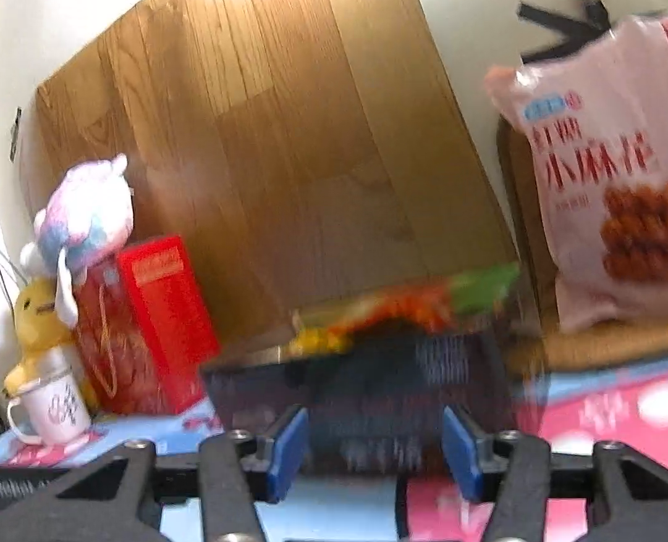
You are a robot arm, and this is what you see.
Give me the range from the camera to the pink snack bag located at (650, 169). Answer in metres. 0.272 m
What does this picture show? A black gripper with blue pads faces a dark box with colourful packets in it, with a mug, soft toys, red packaging and a pink snack bag around it on a patterned surface, and a wooden board behind.
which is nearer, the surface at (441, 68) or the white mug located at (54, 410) the surface at (441, 68)
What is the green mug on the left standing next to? The mug on the left is white, not green, and it stands next to a yellow toy.
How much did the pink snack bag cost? I can't tell the bag's price from this photo.
